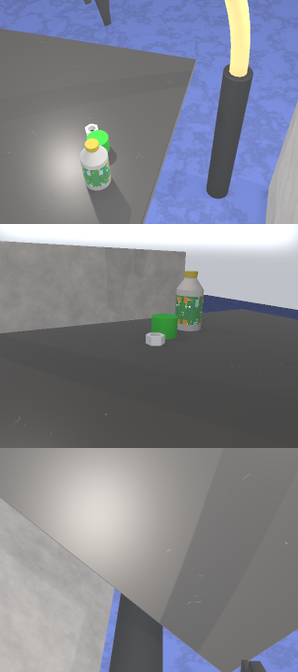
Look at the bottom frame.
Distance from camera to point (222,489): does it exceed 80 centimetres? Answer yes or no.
No

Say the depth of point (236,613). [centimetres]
I'd estimate 54.4 centimetres.

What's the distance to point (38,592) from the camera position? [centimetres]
It's 96.8 centimetres away.

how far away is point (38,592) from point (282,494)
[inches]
It's about 26.3 inches.

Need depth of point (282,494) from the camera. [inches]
17.9 inches or so.

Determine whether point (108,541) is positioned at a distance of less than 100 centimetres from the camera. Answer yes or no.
Yes

